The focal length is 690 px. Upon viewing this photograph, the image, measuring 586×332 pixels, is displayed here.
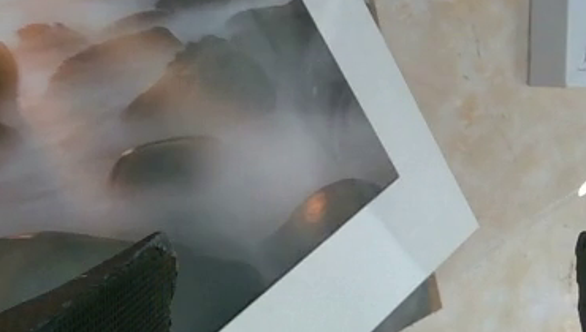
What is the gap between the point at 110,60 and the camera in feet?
0.822

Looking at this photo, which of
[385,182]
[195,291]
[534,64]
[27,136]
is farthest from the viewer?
[534,64]

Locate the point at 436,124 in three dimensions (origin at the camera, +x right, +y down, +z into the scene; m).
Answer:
(0.068, -0.020, 0.317)

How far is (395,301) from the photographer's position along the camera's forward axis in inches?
12.35

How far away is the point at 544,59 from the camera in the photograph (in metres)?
0.326

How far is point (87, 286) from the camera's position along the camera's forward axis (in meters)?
0.115

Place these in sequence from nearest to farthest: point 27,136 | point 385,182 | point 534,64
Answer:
point 27,136
point 385,182
point 534,64

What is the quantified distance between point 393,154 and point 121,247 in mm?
122

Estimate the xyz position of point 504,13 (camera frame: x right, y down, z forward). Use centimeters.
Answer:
(10.4, -7.5, 32.7)

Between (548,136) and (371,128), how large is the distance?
11.2cm

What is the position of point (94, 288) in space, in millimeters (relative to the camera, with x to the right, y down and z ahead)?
(-31, 19, 113)

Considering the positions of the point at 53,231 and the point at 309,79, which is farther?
the point at 309,79

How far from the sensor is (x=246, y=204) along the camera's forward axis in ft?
0.915

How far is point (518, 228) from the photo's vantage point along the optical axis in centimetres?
34.6

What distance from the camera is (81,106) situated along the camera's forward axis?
0.249m

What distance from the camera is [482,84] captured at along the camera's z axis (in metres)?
0.326

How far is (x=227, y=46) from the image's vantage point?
26.7cm

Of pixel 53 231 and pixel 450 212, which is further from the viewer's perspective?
pixel 450 212

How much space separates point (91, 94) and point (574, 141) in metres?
0.248

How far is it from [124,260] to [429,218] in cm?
21.1

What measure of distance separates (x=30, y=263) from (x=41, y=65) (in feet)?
0.224

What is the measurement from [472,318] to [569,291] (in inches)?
2.74

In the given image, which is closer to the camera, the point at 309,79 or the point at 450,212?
the point at 309,79
